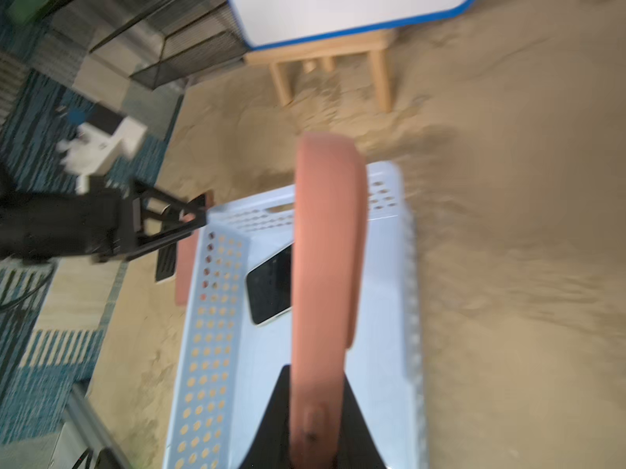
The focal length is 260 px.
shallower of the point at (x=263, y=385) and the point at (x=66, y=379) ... the point at (x=263, y=385)
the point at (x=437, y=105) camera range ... 30 cm
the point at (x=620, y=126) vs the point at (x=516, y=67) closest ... the point at (x=620, y=126)
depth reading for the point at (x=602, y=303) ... 19 cm
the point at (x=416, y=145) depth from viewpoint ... 30 cm
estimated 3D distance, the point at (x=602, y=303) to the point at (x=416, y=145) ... 20 cm
